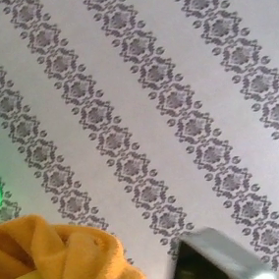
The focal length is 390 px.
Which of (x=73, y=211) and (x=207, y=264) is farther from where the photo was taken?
(x=73, y=211)

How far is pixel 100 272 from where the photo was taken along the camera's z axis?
2.98 inches

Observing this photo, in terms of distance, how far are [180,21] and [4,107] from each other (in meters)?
0.368

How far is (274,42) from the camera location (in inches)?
27.96

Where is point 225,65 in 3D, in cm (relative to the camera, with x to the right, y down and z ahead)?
(14.7, -13.0, 71.7)

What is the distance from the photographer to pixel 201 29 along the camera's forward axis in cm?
71.3

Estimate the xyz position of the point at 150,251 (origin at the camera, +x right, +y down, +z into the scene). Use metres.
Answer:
(0.019, 0.214, 0.747)

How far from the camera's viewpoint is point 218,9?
0.710 meters

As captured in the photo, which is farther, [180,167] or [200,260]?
[180,167]

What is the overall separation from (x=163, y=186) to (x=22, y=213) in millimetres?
283

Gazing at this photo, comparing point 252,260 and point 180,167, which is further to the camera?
point 180,167

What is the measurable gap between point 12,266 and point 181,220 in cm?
66.7

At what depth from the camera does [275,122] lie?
72.1 cm

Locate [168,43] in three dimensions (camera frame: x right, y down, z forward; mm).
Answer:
(49, -172, 717)

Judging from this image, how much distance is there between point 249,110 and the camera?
72.1cm

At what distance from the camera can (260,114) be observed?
0.721 metres

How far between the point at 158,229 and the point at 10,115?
0.362 meters

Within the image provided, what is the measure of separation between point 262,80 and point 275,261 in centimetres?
32.3

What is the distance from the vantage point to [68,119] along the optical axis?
0.735 metres

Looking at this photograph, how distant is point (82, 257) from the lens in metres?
0.078

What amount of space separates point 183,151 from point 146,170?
7.4 cm
